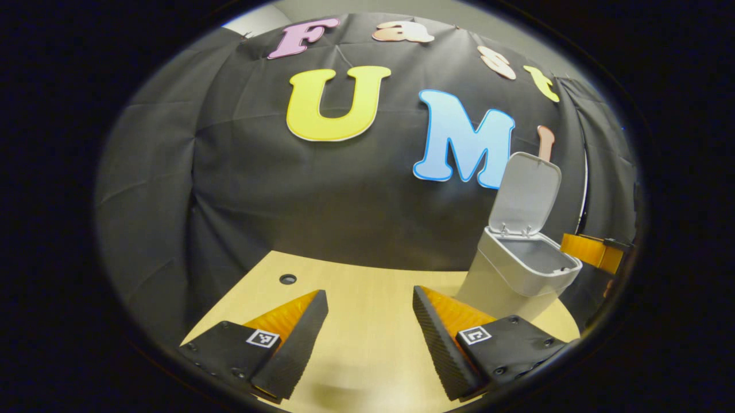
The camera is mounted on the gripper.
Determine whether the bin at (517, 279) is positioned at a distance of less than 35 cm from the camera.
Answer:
yes
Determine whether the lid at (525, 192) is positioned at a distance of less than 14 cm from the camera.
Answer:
no
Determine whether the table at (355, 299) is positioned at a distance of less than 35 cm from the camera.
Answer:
no
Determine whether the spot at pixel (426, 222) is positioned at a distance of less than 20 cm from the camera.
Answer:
no
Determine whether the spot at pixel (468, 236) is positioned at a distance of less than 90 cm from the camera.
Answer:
yes
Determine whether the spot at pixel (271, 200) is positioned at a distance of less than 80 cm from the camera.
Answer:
yes
